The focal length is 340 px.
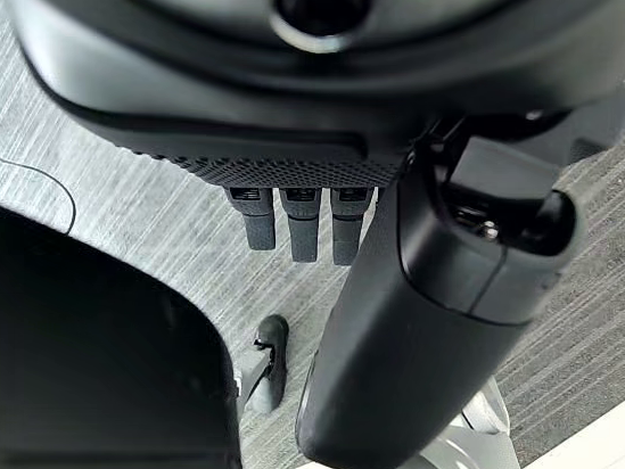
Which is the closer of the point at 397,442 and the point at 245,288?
the point at 397,442

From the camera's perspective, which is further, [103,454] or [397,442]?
[397,442]

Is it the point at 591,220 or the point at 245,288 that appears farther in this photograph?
the point at 245,288

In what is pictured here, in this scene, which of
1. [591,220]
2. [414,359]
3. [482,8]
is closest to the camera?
[482,8]

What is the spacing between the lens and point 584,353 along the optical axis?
50.4 cm

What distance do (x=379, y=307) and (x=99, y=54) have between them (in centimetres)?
5.7

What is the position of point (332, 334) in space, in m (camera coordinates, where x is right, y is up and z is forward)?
(0.005, -0.024, 0.080)

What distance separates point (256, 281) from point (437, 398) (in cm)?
58.6

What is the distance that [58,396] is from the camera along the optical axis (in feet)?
0.148

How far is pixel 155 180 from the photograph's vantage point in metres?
0.673

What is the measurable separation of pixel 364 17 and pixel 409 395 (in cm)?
6.5

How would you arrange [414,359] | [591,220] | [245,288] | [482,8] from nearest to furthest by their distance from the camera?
[482,8], [414,359], [591,220], [245,288]

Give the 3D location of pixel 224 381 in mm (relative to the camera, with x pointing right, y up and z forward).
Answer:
(-15, -26, 61)

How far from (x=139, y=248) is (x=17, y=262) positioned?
0.713m

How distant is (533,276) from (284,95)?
0.045m

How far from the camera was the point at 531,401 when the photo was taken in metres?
0.532

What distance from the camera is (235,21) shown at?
0.045 meters

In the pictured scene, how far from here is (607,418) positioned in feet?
1.510

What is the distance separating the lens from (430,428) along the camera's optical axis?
2.76 inches

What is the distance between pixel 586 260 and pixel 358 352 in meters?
0.582

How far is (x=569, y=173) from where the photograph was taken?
1.601 feet

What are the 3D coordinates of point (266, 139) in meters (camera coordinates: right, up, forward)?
(-0.008, 0.016, 0.062)

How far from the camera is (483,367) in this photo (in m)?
0.060
